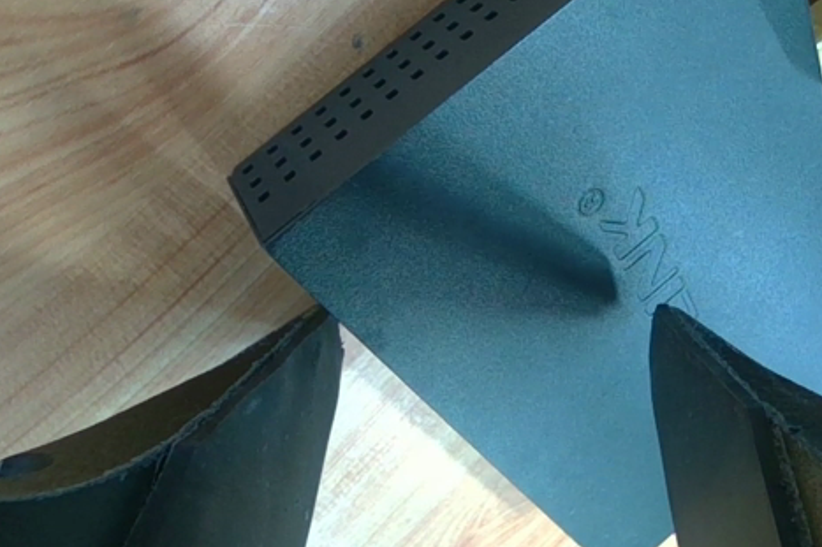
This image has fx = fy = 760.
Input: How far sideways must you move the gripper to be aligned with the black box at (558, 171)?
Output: right by 1.2 cm
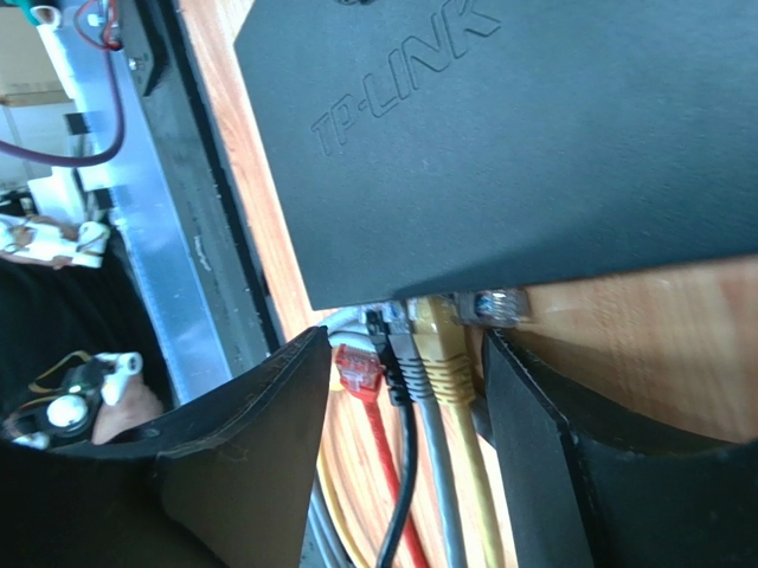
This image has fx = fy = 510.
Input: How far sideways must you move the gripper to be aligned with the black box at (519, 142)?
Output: right by 2.0 cm
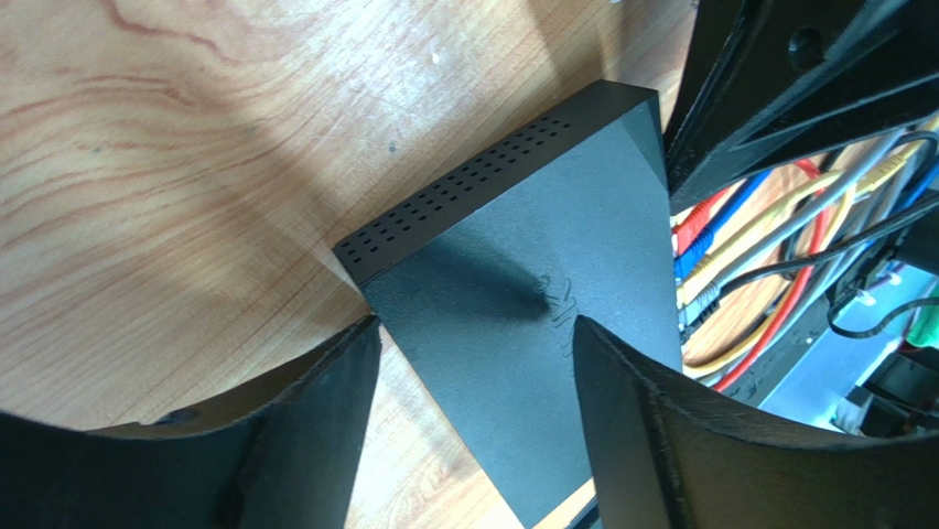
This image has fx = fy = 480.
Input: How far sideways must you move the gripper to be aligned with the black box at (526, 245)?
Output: right by 1.5 cm
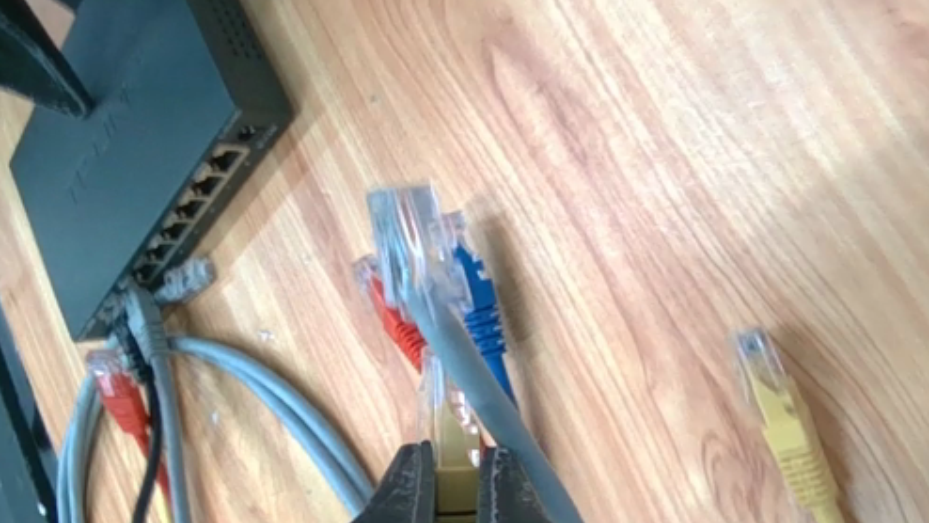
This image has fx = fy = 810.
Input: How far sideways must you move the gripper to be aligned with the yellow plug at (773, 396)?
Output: right by 7.6 cm
